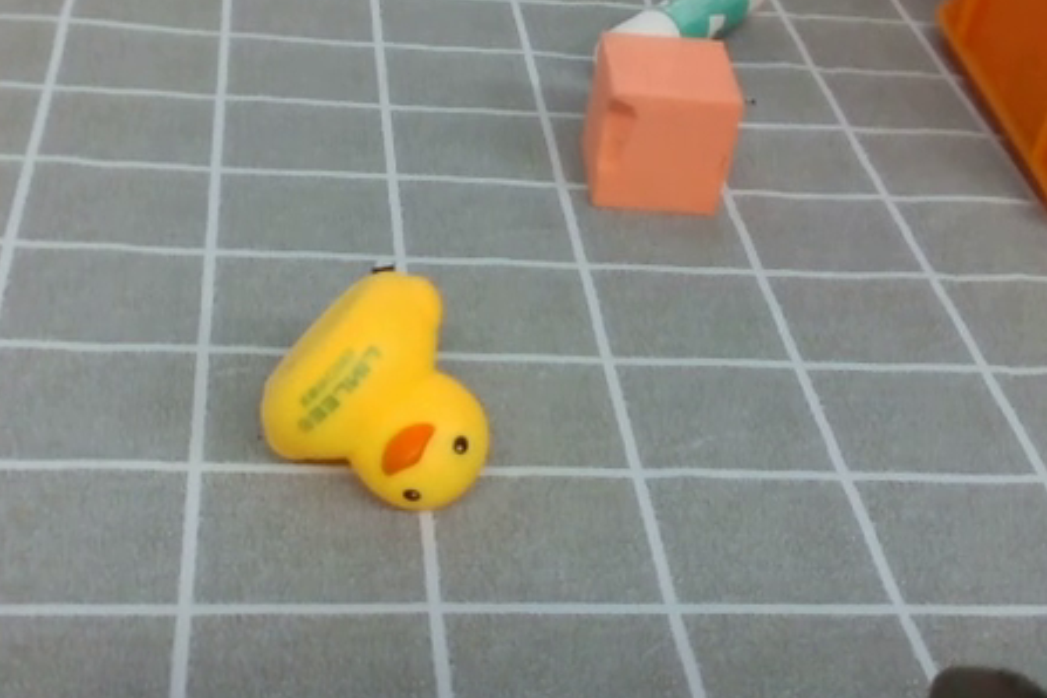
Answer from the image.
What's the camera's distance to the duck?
29.2cm
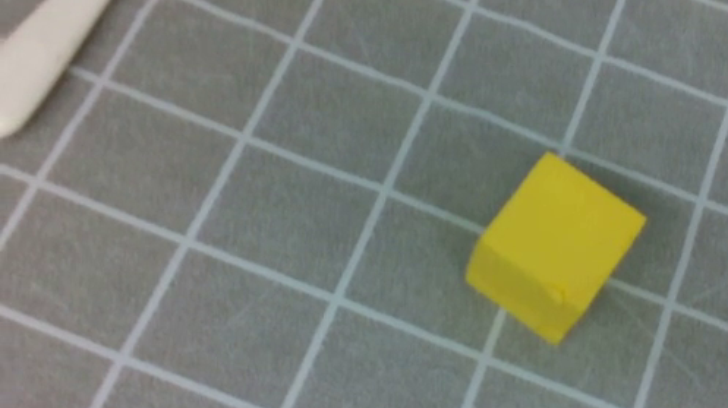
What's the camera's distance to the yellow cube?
23.7cm
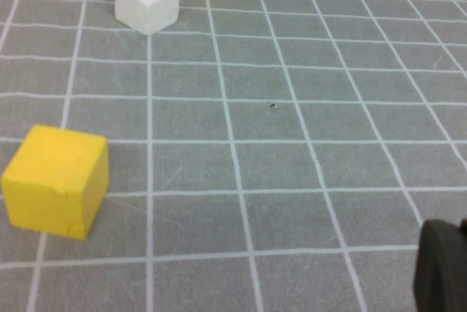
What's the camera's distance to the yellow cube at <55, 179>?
21.8cm
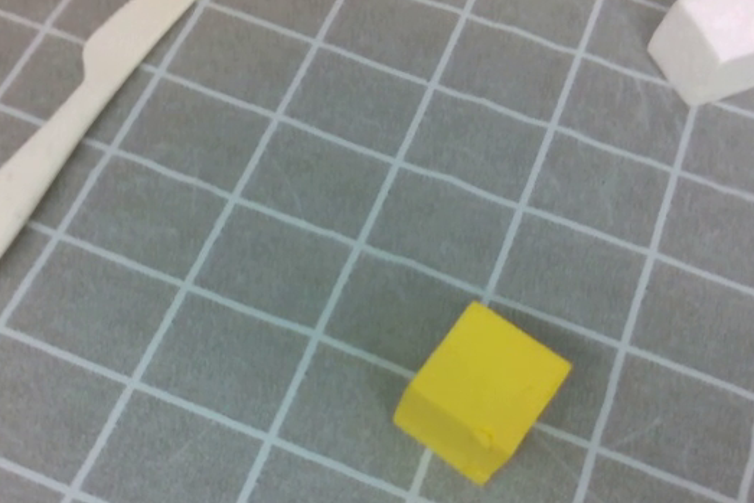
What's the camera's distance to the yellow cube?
24.1cm
